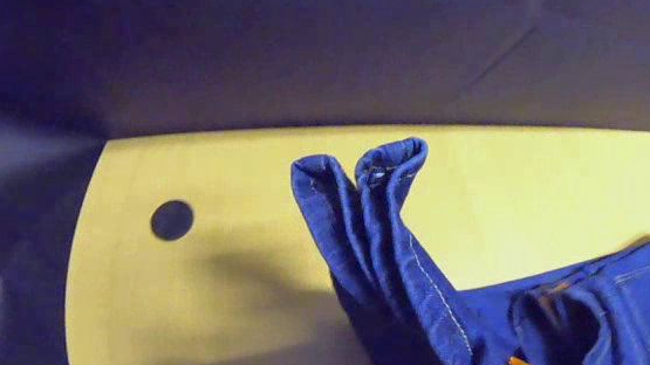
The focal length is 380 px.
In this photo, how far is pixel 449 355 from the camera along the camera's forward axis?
110 millimetres

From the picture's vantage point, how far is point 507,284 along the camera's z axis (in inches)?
13.66

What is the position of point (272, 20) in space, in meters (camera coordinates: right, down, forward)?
(-0.055, -0.145, 0.283)

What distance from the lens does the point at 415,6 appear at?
0.897 feet

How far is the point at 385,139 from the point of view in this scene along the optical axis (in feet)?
1.618

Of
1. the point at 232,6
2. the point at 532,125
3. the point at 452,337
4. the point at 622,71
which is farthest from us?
the point at 532,125

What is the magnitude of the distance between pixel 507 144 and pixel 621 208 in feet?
0.680

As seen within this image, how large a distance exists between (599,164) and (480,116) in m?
0.234

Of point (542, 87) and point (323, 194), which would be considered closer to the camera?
point (323, 194)

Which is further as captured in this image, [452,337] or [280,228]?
[280,228]

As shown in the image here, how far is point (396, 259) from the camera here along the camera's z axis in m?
0.124

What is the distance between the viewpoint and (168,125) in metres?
0.420

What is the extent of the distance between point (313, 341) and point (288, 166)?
0.233m

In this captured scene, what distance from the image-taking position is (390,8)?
27.6 centimetres

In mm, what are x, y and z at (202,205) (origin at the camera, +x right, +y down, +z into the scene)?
(-150, 28, 433)

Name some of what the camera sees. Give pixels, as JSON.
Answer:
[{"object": "cuffs", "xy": [357, 169]}]

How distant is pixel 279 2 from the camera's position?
265 millimetres

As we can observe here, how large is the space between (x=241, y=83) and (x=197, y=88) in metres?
0.048
